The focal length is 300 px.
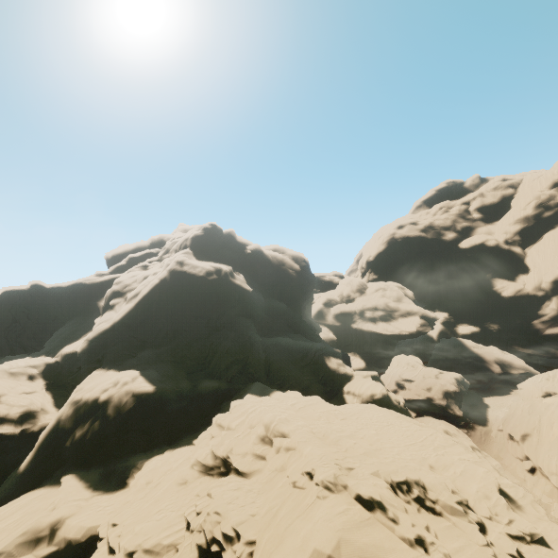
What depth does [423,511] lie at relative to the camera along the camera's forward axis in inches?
728

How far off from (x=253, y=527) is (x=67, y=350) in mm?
35243

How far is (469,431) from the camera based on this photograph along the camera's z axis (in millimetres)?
48803

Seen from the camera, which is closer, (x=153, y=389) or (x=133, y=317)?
(x=153, y=389)

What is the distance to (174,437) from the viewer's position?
31627mm

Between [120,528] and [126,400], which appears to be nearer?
[120,528]

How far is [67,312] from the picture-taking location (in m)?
51.8

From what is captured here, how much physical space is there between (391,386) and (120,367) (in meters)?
48.5

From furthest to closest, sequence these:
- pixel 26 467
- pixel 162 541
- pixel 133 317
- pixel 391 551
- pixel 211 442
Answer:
1. pixel 133 317
2. pixel 26 467
3. pixel 211 442
4. pixel 162 541
5. pixel 391 551

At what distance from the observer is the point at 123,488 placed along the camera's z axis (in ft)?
80.0

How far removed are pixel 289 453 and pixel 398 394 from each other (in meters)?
43.2

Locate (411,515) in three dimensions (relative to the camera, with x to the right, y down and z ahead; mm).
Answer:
(7641, 13733, 17159)

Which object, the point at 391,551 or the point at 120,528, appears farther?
the point at 120,528

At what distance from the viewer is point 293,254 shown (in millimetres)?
74815

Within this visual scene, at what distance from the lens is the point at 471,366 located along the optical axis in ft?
230

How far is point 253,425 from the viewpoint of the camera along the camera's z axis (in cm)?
2565

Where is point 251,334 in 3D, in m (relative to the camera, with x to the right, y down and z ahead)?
(-4.13, 8.56, 45.19)

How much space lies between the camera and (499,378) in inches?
2655

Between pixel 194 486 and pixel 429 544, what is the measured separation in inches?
608

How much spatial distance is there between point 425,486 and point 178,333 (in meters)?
34.1

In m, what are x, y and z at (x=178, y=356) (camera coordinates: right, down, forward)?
(-13.48, 10.59, 40.46)

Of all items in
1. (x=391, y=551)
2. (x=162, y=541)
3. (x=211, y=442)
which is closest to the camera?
(x=391, y=551)

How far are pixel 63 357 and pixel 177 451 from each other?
23.4 m
